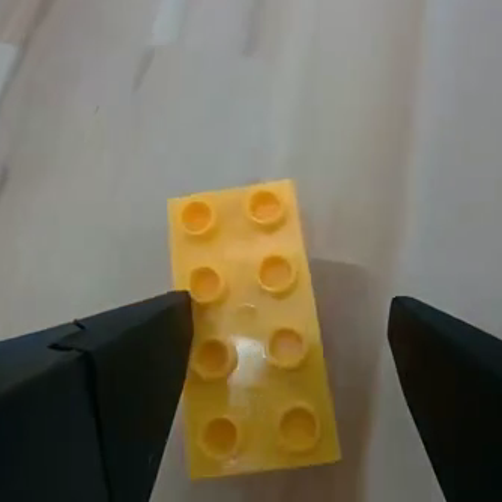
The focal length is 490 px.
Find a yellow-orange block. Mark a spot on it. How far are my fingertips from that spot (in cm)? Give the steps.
Where the fingertips would meet: pixel (289, 321), depth ≈ 11.0 cm
Yellow-orange block: pixel (253, 322), depth ≈ 10.6 cm
Forward = object depth - fingertip depth = 10.6 - 11.0 = -0.4 cm
Right of the fingertips ≈ -0.8 cm
Down from the fingertips ≈ 0.0 cm
Total distance = √(forward² + right² + down²) = √((-0.4)² + (-0.8)² + 0.0²) = 0.9 cm
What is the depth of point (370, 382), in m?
0.119
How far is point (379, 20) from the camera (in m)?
0.151
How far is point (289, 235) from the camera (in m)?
0.110
